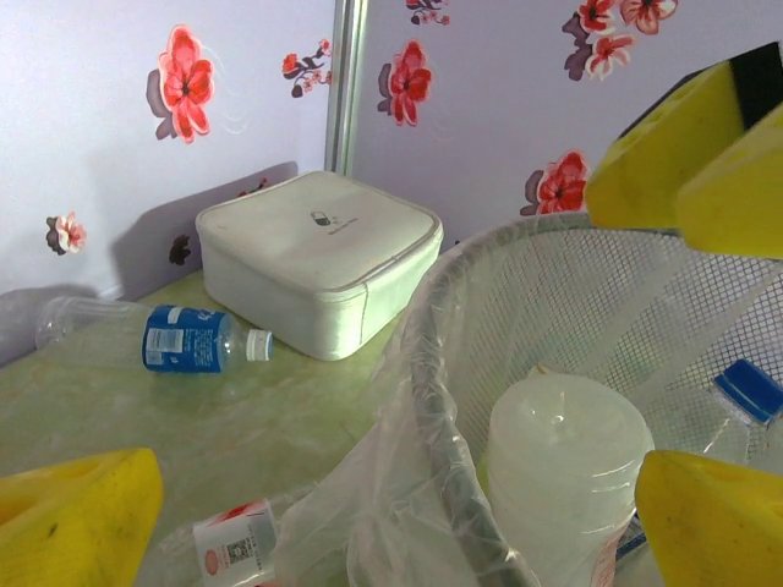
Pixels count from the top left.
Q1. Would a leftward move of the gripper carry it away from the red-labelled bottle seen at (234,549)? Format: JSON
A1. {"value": false}

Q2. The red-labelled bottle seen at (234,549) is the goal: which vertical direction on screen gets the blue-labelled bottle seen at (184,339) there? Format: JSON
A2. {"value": "down"}

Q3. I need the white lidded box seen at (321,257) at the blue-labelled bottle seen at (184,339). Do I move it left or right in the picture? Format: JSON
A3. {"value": "left"}

